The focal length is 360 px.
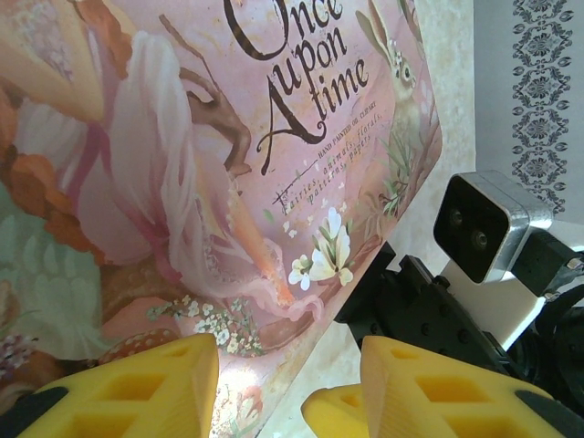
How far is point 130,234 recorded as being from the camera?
0.083 meters

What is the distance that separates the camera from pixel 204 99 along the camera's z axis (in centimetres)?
9.5

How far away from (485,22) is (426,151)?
503 millimetres

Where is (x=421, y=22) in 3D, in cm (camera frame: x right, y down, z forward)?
(14.5, -21.4, 38.1)

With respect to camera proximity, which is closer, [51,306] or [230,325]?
[51,306]

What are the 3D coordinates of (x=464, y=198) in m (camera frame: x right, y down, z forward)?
(0.083, -0.011, 0.166)

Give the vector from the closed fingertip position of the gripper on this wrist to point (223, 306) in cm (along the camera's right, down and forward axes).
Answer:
(-1.9, -1.0, 1.0)

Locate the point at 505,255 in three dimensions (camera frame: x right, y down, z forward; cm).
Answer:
(9.3, 1.4, 15.1)

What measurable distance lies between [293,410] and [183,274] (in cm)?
21.1

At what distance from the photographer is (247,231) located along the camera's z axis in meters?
0.109

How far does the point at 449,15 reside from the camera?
440 mm

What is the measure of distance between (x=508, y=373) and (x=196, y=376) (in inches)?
5.67

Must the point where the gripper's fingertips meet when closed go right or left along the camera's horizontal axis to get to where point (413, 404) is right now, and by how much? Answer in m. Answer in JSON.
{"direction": "right", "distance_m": 0.021}

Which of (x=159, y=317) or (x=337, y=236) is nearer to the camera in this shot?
(x=159, y=317)

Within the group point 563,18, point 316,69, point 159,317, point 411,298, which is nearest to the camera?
point 159,317

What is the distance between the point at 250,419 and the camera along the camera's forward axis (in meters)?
0.114

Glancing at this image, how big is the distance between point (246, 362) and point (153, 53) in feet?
0.295

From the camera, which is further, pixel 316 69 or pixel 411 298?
pixel 411 298

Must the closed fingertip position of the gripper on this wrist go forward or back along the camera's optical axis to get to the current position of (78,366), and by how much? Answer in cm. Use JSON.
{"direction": "back", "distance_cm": 1.8}

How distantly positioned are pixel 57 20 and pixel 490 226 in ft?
0.530

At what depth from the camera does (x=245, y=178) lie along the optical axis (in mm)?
107

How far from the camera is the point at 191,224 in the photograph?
9.5cm

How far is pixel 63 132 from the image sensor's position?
0.071 meters

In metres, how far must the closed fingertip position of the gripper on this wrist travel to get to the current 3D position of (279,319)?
0.028

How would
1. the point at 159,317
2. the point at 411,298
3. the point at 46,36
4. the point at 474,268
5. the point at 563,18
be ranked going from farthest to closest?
the point at 563,18, the point at 411,298, the point at 474,268, the point at 159,317, the point at 46,36

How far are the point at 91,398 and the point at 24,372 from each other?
18mm

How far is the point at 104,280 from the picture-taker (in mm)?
79
